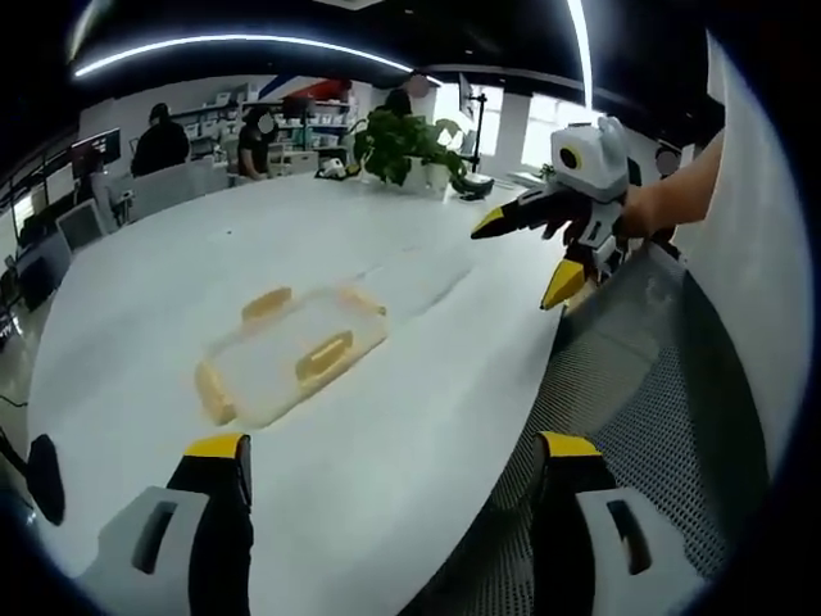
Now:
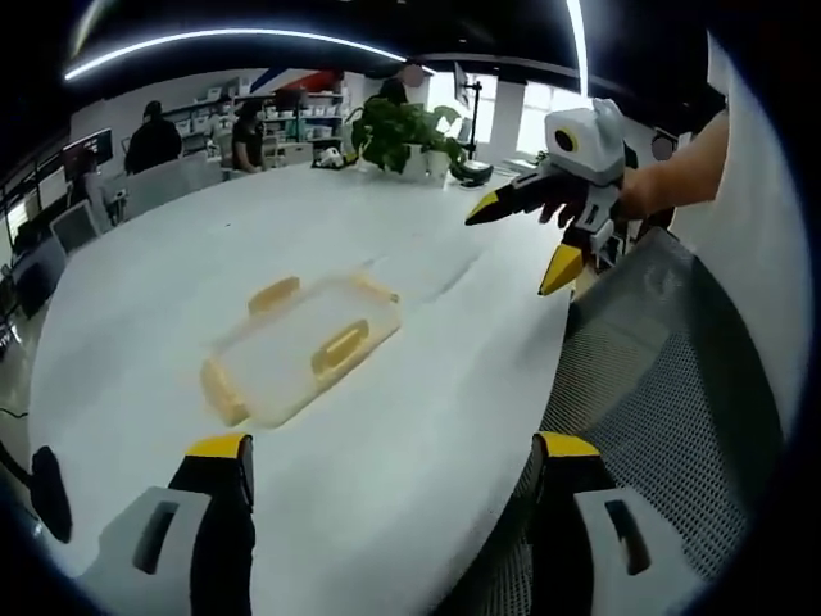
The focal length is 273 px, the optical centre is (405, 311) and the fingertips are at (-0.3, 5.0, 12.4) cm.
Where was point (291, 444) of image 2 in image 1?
[282, 446]
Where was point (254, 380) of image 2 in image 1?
[244, 384]
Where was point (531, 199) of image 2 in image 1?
[536, 215]
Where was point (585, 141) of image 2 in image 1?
[589, 159]
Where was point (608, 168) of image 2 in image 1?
[611, 185]
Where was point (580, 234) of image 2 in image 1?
[583, 249]
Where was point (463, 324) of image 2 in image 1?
[451, 336]
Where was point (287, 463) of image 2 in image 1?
[279, 465]
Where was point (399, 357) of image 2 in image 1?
[382, 367]
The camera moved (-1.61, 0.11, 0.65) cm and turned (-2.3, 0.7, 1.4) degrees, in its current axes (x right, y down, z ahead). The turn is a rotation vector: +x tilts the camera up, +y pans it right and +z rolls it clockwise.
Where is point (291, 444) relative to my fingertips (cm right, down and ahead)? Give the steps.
Same point in image 1: (282, 446)
Lens distortion: too large to triangulate
Depth ≈ 16.1 cm
Right of the camera ≈ -7.9 cm
Down from the camera ≈ 9.2 cm
Offset = (right, down, depth) − fingertips = (-7.9, 9.2, 16.1) − (-0.3, 5.0, 12.4) = (-7.6, 4.2, 3.7) cm
If I closed now, would that point be between the fingertips? no
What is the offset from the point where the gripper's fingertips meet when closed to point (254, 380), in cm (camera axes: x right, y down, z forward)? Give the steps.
Same point in image 1: (244, 384)
Lens distortion: too large to triangulate
Depth ≈ 19.7 cm
Right of the camera ≈ -12.6 cm
Down from the camera ≈ 5.7 cm
Offset = (right, down, depth) − fingertips = (-12.6, 5.7, 19.7) − (-0.3, 5.0, 12.4) = (-12.3, 0.7, 7.3) cm
If I closed now, would that point be between the fingertips? no
